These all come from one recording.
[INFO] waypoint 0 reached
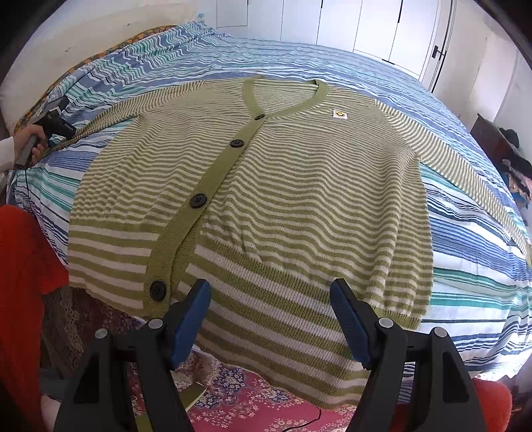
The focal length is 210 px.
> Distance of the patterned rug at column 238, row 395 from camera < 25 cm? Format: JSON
{"result": false}
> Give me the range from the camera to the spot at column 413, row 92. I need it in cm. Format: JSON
{"result_cm": 51.8}
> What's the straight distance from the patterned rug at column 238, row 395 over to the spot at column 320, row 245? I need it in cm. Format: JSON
{"result_cm": 53.6}
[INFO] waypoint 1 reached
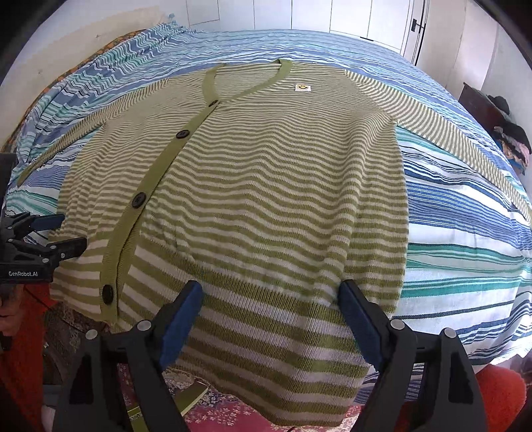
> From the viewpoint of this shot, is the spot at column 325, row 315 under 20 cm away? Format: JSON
{"result": true}
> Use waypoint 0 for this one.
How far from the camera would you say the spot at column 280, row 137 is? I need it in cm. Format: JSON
{"result_cm": 21.8}
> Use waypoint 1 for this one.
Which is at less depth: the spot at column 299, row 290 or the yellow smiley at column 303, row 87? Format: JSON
{"result": "spot at column 299, row 290"}
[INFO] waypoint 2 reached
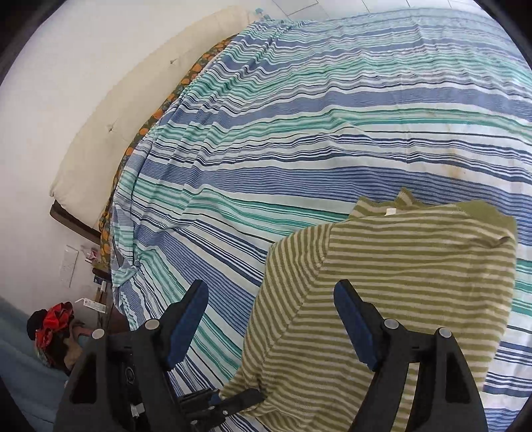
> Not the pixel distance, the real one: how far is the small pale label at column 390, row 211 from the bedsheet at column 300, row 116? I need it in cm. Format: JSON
{"result_cm": 26.1}
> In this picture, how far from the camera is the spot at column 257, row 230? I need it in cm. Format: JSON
{"result_cm": 26.7}
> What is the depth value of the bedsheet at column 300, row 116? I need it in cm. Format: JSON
{"result_cm": 33.6}
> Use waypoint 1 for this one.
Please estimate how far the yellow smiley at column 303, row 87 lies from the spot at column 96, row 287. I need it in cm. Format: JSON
{"result_cm": 35.1}
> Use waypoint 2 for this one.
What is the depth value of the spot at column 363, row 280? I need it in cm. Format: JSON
{"result_cm": 15.8}
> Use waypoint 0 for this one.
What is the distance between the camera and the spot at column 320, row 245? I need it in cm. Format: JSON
{"result_cm": 13.8}
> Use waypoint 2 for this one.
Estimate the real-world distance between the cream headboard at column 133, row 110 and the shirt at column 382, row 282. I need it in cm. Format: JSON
{"result_cm": 97.3}
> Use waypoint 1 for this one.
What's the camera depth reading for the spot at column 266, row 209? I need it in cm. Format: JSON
{"result_cm": 12.7}
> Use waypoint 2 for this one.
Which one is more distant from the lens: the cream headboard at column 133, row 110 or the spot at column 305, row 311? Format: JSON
{"result": "cream headboard at column 133, row 110"}
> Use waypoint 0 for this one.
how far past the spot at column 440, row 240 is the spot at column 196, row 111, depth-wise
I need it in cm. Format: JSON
{"result_cm": 12.9}
